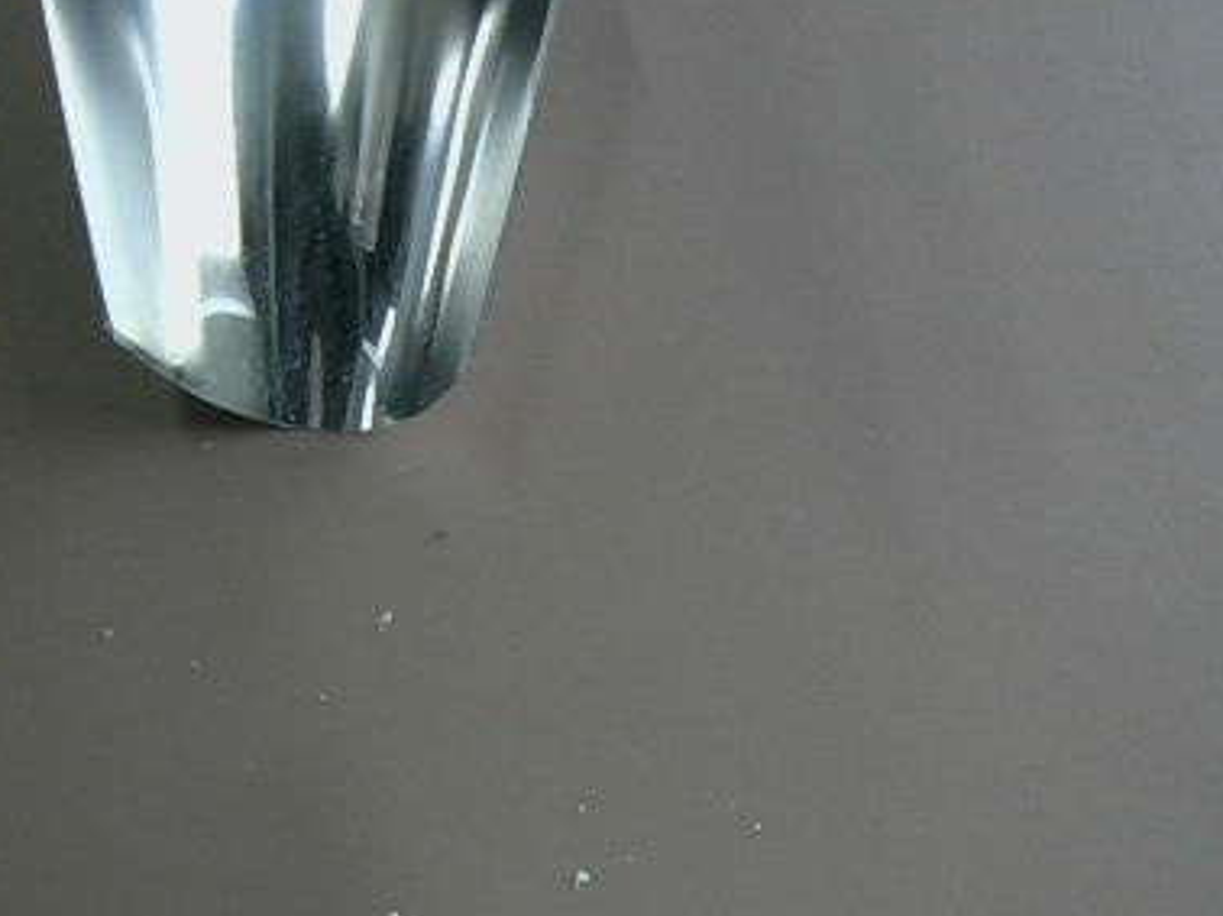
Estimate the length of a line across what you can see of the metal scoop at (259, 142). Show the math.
Physical size ≈ 8.1 cm
Edges: (72, 142), (522, 142)
Size in the image = 522 - 72 = 450 px
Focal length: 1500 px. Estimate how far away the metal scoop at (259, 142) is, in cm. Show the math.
Distance from the camera = focal length × physical size / size in the image = 1500 × 8.1 / 450 = 27.0 cm
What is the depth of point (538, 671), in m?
0.311
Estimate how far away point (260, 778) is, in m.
0.309
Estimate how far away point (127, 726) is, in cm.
30.8
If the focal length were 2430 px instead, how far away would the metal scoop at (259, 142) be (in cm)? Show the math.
Distance from the camera = focal length × physical size / size in the image = 2430 × 8.1 / 450 = 43.7 cm
